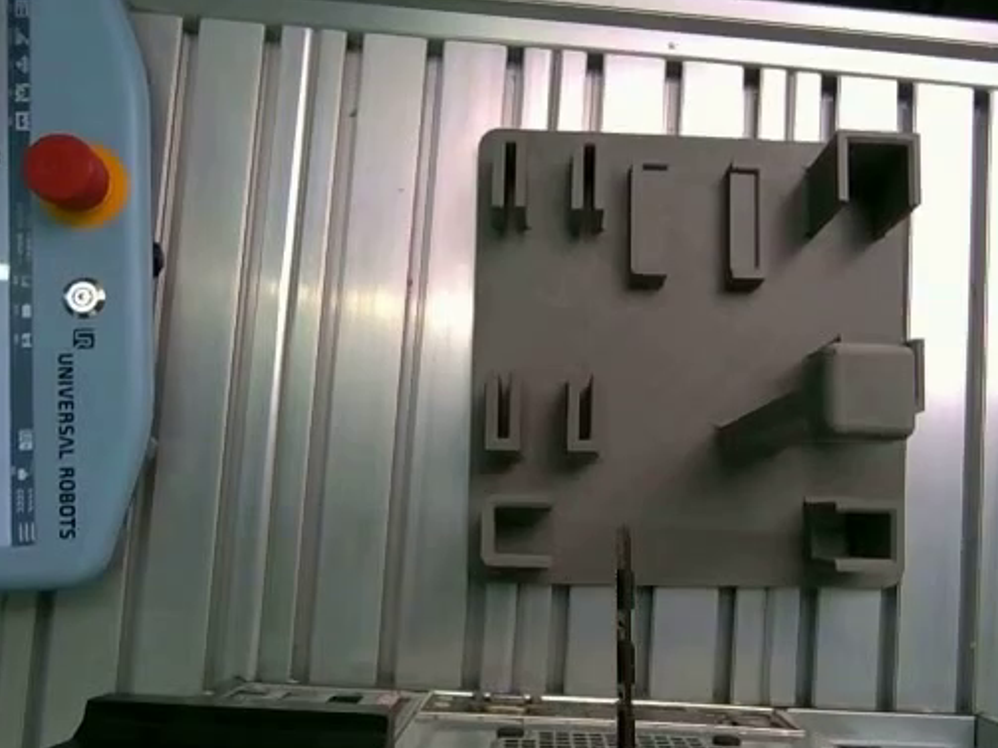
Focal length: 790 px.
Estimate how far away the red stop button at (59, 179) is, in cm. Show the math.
True span ≈ 2.8 cm
Edge pixels: (42, 197), (91, 148)
Apparent span = √((91 - 42)² + (197 - 148)²) = 69 px
Depth = focal length × true span / apparent span = 790 × 2.8 / 69 = 32.1 cm
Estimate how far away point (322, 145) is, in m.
0.37
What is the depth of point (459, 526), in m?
0.37
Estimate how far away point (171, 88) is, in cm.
37.0
